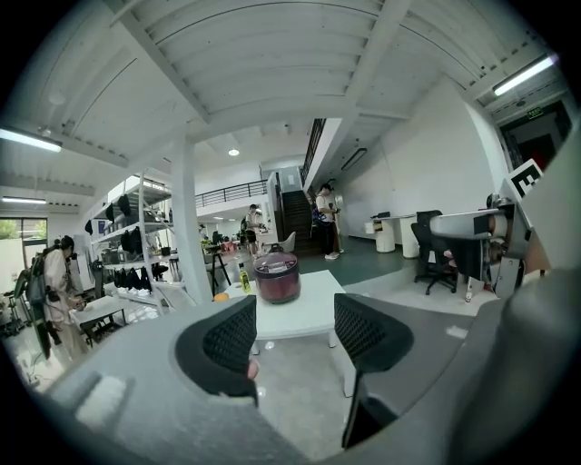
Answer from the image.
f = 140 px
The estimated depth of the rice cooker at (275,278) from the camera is 0.60 m.
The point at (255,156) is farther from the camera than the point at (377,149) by 3.20 m.
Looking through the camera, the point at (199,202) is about 5.96 m away.
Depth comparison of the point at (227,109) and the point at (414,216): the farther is the point at (414,216).
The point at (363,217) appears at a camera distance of 4.02 m.
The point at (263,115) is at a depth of 1.44 m.
